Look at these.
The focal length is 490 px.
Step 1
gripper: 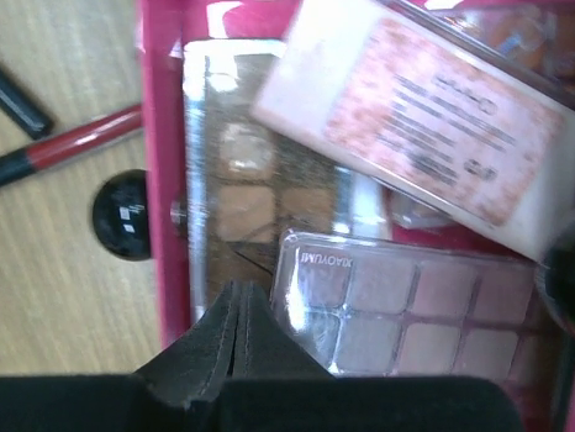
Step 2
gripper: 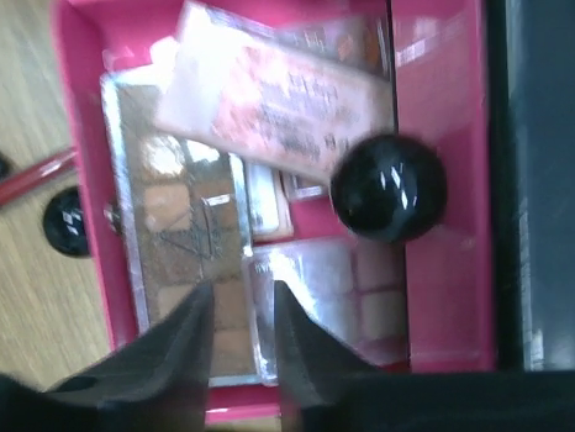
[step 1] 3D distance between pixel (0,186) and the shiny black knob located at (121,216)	106 mm.
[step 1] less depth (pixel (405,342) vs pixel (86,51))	Pixel (405,342).
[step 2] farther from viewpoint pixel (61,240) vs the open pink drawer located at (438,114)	Pixel (61,240).
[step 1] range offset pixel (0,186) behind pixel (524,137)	80 mm.
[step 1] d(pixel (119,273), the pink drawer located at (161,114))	128 mm.
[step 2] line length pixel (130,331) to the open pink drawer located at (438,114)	144 mm.
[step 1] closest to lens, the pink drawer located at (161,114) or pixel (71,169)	The pink drawer located at (161,114).
